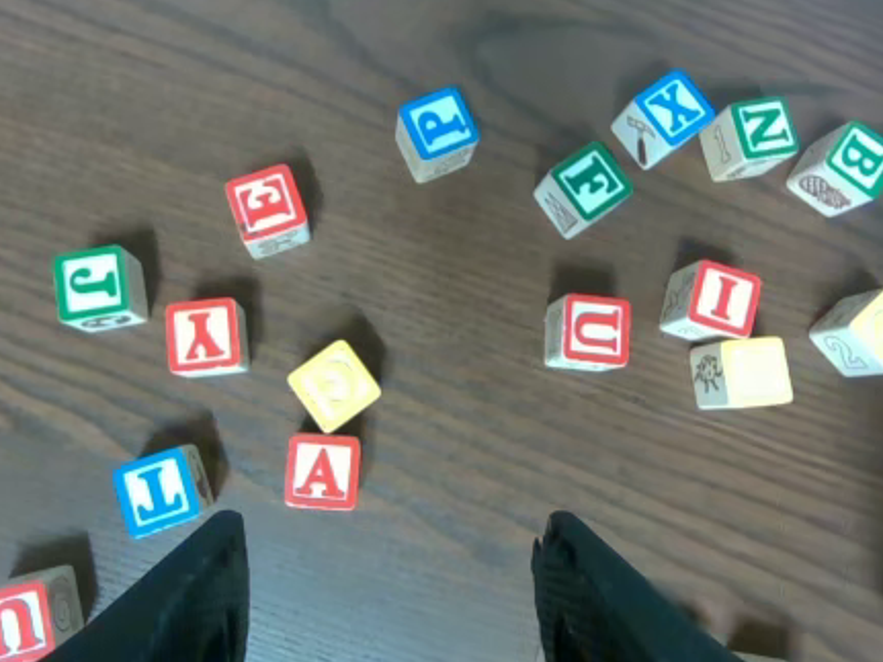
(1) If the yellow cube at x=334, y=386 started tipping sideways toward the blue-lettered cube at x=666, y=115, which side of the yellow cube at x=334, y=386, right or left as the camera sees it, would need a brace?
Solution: Right
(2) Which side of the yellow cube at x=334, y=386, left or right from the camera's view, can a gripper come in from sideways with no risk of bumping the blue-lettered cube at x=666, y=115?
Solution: Left
